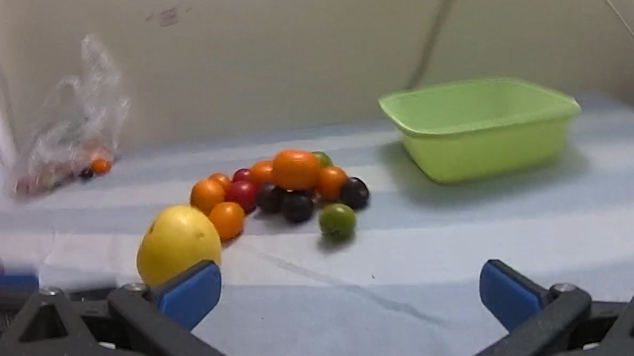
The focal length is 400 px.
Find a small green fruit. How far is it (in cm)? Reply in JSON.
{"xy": [337, 220], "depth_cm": 26.8}
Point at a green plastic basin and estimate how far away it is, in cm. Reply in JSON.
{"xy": [486, 129], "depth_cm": 28.4}
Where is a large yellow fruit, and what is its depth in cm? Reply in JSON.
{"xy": [178, 244], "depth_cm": 22.3}
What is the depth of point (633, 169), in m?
0.280
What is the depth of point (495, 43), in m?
0.502
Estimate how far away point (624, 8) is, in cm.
44.3
